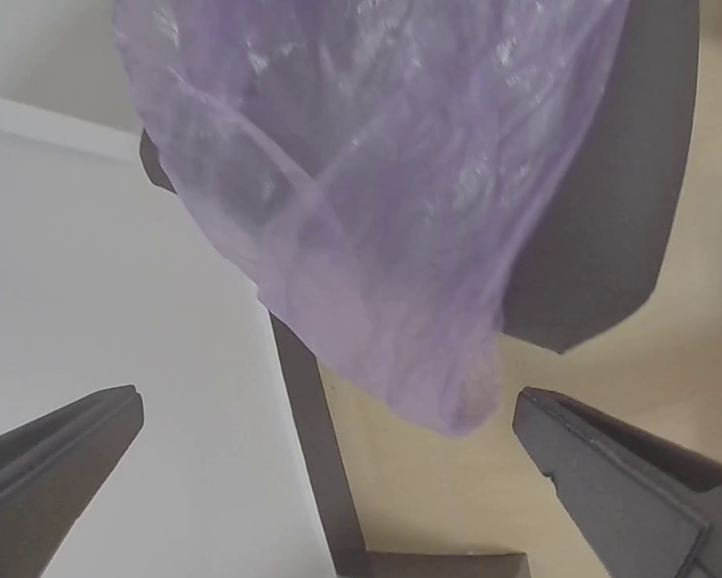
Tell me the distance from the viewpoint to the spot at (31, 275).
Approx. 38.6 cm.

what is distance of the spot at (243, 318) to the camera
Approx. 65.9 cm.

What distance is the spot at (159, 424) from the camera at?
Approx. 48.8 cm.

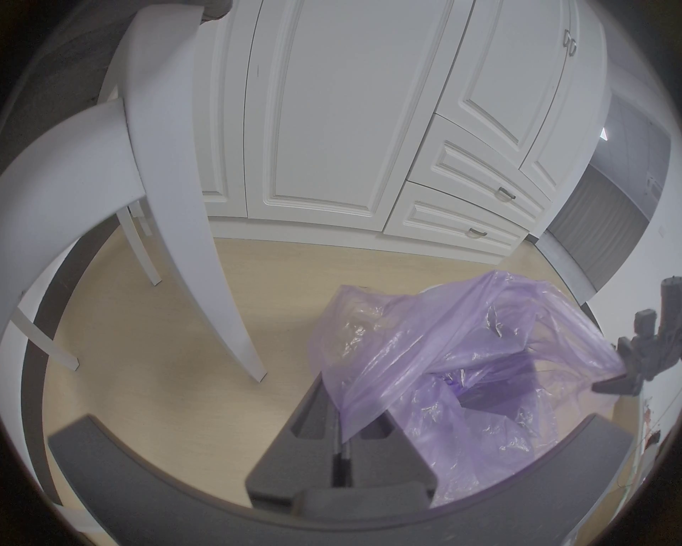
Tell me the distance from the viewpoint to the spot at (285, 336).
Approx. 36.4 cm.

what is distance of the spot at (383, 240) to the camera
Approx. 60.7 cm.

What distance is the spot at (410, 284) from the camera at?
Approx. 56.3 cm.

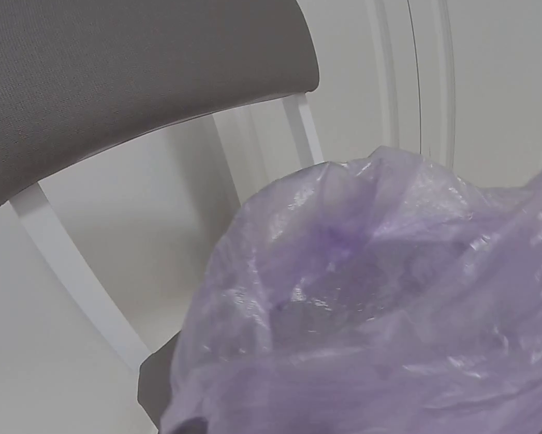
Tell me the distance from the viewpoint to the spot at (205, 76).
Approx. 21.6 cm.

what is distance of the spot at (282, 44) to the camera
Approx. 29.3 cm.

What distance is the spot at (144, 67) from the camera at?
Approx. 17.5 cm.

